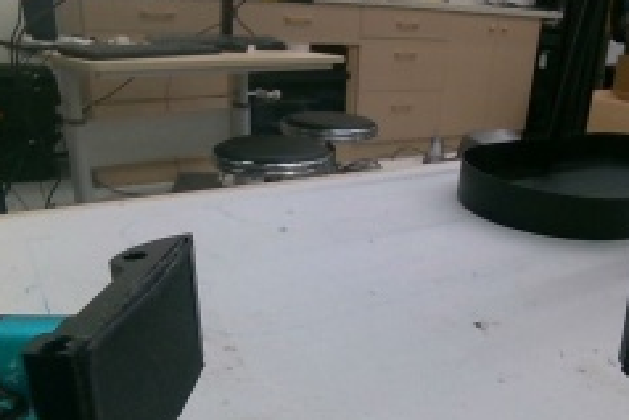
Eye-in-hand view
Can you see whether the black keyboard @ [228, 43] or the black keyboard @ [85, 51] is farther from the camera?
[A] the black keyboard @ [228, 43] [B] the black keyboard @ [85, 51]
[A] the black keyboard @ [228, 43]
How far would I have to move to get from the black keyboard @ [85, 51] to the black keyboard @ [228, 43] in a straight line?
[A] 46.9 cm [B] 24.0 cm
[A] 46.9 cm
